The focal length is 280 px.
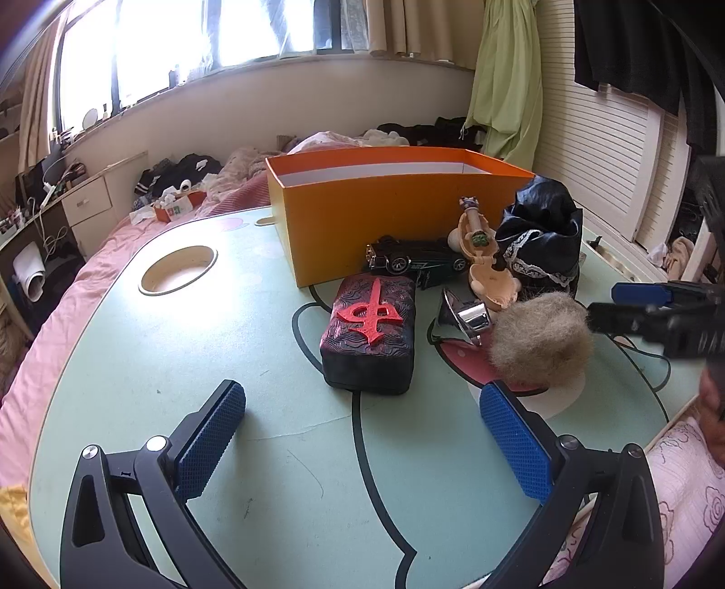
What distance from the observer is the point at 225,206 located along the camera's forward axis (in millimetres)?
331

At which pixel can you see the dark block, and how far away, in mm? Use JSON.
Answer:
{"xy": [369, 335], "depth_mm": 108}

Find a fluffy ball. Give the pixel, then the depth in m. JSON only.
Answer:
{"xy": [539, 345], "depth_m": 0.099}

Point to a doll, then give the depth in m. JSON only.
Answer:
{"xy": [539, 236], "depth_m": 0.121}

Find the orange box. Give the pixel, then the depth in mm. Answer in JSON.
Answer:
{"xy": [385, 218], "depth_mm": 173}

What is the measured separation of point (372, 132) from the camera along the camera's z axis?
3.389ft

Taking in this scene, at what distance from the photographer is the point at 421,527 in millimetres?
72

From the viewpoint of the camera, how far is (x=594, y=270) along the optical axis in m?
0.21

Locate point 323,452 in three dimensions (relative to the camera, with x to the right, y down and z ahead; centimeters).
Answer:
(-1.4, 5.8, 9.7)

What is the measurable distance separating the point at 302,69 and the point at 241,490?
59.25 inches

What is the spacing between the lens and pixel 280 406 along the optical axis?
0.11m

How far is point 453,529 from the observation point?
0.07 meters

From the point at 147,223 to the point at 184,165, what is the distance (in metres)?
0.37

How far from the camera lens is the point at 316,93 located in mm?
1057

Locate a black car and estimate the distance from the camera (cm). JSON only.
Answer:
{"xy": [417, 261], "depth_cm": 16.4}

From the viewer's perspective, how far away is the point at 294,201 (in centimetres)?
14.6

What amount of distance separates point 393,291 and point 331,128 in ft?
4.48

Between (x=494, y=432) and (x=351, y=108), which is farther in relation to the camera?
(x=351, y=108)

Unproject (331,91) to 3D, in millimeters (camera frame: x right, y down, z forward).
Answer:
(-140, -1027, 1058)

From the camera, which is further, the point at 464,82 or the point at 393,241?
the point at 464,82

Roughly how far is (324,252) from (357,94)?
134.7cm

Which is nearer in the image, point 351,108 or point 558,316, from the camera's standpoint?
point 558,316
